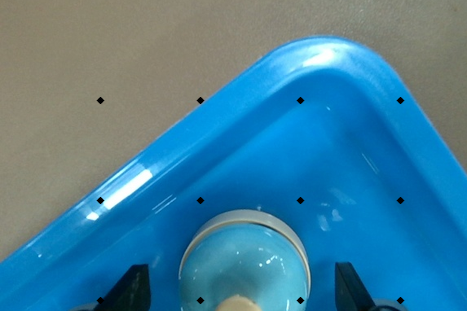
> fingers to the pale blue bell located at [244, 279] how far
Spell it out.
four centimetres
